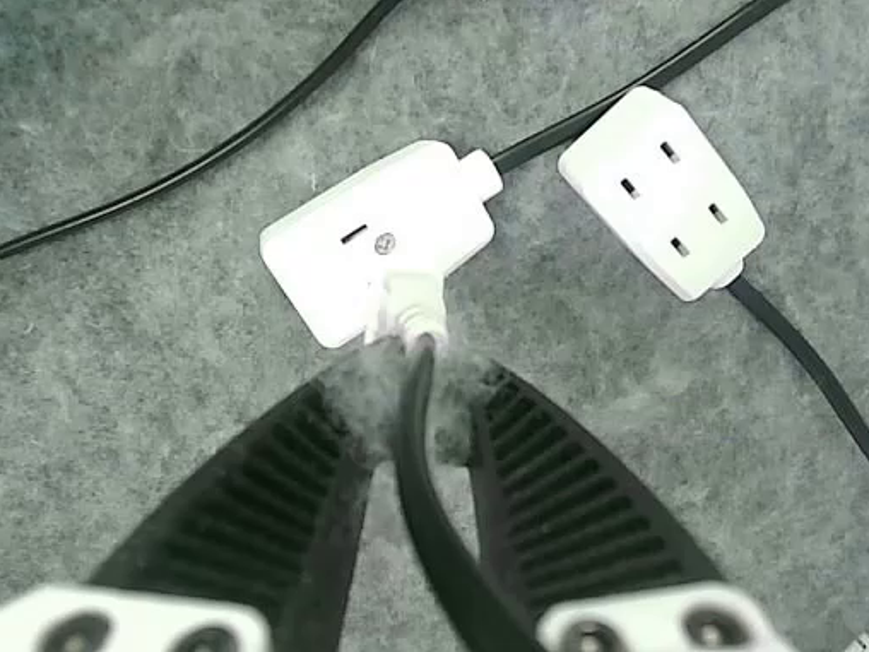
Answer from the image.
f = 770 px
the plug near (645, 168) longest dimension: 5.2 centimeters
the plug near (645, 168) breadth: 3.0 centimeters
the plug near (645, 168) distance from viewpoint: 17.7 centimeters
